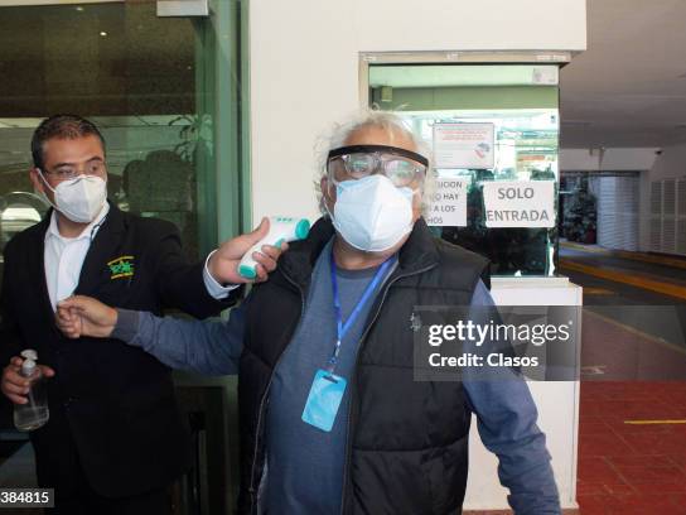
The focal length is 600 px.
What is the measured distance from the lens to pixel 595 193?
1044 inches

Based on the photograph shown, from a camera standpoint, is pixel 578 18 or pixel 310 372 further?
pixel 578 18

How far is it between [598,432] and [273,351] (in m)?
4.19

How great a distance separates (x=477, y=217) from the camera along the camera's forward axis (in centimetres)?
340

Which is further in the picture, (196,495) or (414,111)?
(414,111)

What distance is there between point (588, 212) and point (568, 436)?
2689cm

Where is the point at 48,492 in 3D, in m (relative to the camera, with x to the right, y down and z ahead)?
(-0.95, 0.76, 1.94)

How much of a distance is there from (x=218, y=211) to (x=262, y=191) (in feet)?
0.92

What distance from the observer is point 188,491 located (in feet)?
8.30

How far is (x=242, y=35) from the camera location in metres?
3.04

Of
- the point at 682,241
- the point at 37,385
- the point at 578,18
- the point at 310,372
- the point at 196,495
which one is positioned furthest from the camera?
the point at 682,241

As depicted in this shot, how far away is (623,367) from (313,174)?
526 cm

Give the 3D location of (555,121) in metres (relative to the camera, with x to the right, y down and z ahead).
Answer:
(1.20, -0.77, 3.39)

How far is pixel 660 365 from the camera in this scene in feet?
22.5

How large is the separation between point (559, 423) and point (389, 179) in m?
2.36

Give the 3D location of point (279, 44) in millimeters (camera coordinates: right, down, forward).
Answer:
(-324, -1080, 3044)

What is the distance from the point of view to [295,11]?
304 centimetres

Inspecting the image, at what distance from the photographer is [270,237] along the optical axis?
1.65m

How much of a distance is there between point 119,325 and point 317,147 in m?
0.84

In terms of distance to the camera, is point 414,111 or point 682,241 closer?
point 414,111

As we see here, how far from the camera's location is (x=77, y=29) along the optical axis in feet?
9.07

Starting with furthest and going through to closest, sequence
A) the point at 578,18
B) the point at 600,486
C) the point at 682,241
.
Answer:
the point at 682,241 → the point at 600,486 → the point at 578,18

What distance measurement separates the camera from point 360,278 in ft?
5.30
